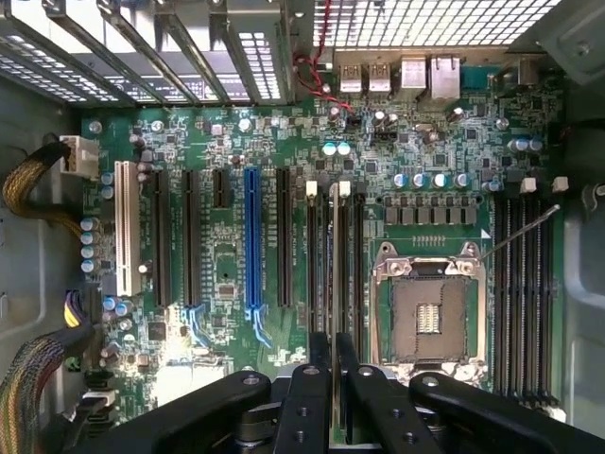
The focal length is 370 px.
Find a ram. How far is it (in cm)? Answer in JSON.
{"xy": [337, 265], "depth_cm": 24.4}
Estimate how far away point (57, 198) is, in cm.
23.4
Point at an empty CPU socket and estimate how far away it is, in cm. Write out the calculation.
Pixel: (431, 308)
Endpoints: (373, 310), (485, 310)
Span in pixels = 485 − 373 = 112 px
Physical span ≈ 7.5 cm
Distance = focal length × physical span / span in pixels = 370 × 7.5 / 112 = 24.8 cm
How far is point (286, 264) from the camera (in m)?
0.240
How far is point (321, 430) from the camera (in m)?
0.077
